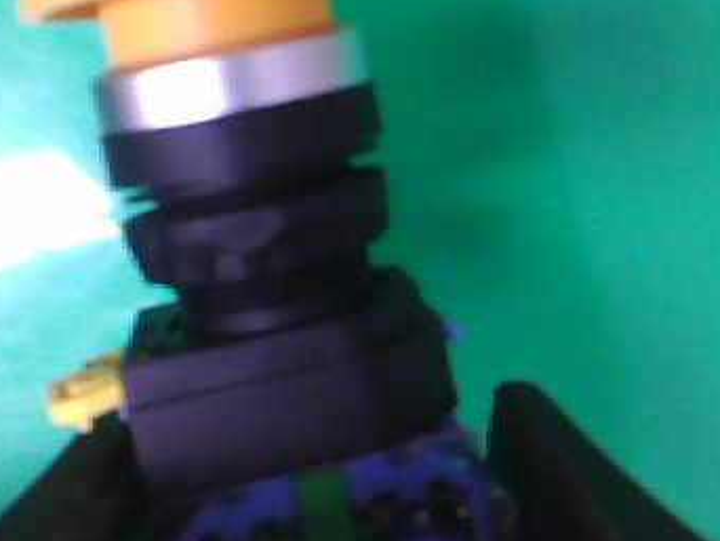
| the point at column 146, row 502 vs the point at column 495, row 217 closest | the point at column 146, row 502 |
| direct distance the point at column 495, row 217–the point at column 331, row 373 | 0.067 m |
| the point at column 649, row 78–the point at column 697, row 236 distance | 0.025 m |
